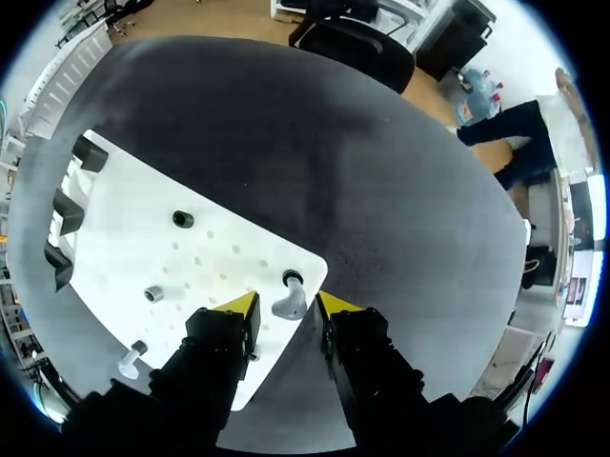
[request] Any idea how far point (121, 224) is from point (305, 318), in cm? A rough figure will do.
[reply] That's roughly 16 cm.
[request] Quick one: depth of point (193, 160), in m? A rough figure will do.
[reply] Point (193, 160) sits about 0.14 m away.
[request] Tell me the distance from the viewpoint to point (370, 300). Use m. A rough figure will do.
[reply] It's roughly 0.14 m from the lens.
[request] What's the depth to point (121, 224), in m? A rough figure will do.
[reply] About 0.12 m from the camera.
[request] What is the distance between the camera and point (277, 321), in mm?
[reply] About 123 mm from the camera.
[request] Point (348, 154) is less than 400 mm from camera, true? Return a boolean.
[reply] True
